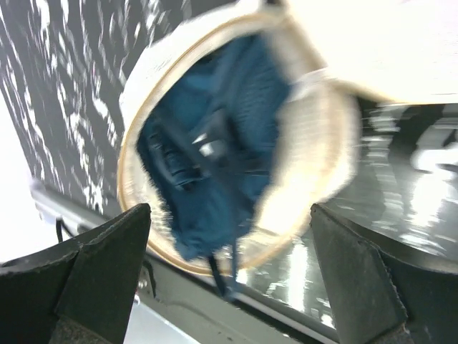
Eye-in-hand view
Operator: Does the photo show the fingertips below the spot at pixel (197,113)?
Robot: Yes.
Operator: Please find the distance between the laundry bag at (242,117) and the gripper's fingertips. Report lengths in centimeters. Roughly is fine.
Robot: About 6 centimeters from the laundry bag at (242,117).
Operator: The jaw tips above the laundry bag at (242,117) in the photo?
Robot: No.
